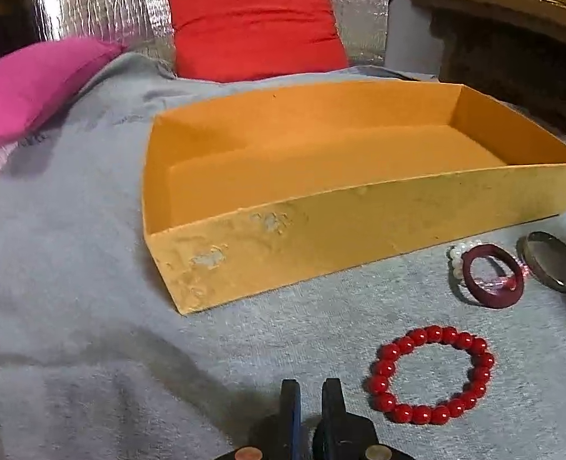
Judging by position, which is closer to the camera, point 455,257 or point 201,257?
point 201,257

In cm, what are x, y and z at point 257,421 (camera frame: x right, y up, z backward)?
(-1.3, -8.9, -14.1)

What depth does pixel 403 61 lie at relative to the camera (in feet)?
3.270

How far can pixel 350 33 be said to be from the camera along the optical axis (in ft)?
2.945

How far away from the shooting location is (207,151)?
0.342 meters

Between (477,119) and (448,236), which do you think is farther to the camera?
(477,119)

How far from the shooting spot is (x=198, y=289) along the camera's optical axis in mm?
183

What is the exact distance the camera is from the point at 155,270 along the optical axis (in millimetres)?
227

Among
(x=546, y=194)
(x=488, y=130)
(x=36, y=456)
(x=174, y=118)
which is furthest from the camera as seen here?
(x=488, y=130)

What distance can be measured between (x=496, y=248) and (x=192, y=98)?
0.484m

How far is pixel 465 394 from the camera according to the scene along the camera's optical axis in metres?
0.135

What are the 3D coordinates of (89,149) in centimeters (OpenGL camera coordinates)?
(-27.2, 12.8, -42.3)

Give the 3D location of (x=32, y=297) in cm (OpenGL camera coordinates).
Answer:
(-20.4, -4.2, -21.8)

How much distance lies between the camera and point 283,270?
0.638ft

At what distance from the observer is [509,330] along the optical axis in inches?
6.47

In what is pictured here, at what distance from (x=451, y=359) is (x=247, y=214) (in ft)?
0.428

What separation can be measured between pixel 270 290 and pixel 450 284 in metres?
0.113

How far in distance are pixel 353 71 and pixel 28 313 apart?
714 millimetres

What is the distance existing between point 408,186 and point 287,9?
0.768 metres

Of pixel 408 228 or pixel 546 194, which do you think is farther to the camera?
pixel 546 194

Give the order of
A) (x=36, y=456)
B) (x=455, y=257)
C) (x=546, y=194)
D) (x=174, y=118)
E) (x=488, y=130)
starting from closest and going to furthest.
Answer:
(x=36, y=456), (x=455, y=257), (x=546, y=194), (x=174, y=118), (x=488, y=130)

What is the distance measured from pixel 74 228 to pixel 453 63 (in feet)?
3.847

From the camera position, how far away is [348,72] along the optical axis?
68.1 cm
